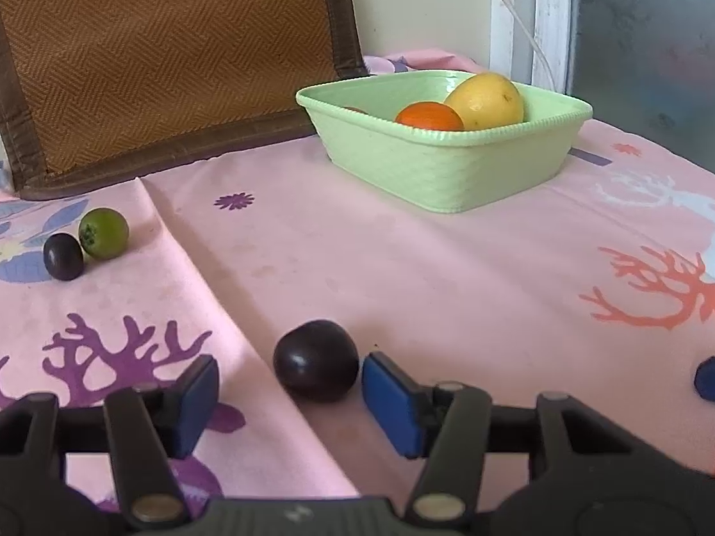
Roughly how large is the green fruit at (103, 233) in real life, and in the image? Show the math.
Physical size ≈ 2.8 cm
Edge pixels: (103, 207), (103, 259)
Size in pixels = 259 - 207 = 52 px
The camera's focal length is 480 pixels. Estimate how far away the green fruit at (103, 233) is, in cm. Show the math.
Distance = focal length * physical size / size in pixels = 480 * 2.8 / 52 = 25.8 cm
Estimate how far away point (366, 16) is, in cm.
51.0
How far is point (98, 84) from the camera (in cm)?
40.8
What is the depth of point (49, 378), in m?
0.174
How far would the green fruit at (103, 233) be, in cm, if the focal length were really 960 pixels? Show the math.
Distance = focal length * physical size / size in pixels = 960 * 2.8 / 52 = 51.7 cm
